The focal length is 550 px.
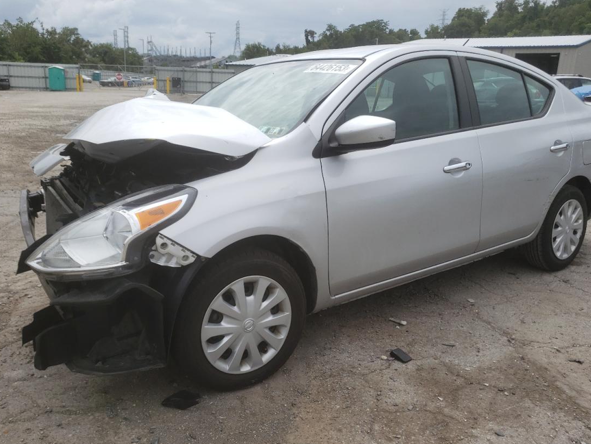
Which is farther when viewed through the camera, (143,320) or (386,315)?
(386,315)

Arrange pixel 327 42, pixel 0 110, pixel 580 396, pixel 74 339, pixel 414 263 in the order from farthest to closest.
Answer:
pixel 327 42 → pixel 0 110 → pixel 414 263 → pixel 580 396 → pixel 74 339

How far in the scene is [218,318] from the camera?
2.60m

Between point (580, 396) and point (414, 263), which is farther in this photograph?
point (414, 263)

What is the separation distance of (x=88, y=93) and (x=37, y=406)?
35842mm

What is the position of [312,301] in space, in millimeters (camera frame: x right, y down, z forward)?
(93, 434, 2989)

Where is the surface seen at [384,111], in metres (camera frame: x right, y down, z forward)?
(0.53, -0.66, 3.28)

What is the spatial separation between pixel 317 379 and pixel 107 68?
256 feet

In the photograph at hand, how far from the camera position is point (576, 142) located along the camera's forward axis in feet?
13.7

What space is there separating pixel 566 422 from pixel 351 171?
5.28ft

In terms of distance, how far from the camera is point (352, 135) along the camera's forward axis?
2807 millimetres

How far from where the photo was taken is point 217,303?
2.54 m

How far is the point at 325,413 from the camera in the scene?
2625 mm

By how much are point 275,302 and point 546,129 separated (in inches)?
101

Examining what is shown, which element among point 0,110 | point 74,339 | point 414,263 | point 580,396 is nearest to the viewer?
point 74,339

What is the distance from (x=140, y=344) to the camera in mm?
2468

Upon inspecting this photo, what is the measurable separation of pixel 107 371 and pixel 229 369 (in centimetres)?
58

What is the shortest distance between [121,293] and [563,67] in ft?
136

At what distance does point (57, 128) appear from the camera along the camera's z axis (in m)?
13.8

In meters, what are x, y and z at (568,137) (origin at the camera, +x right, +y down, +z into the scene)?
(2.05, -0.63, 4.12)

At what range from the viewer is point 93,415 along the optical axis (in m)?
2.56

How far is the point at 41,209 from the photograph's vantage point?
337 cm

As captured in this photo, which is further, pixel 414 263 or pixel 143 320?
pixel 414 263
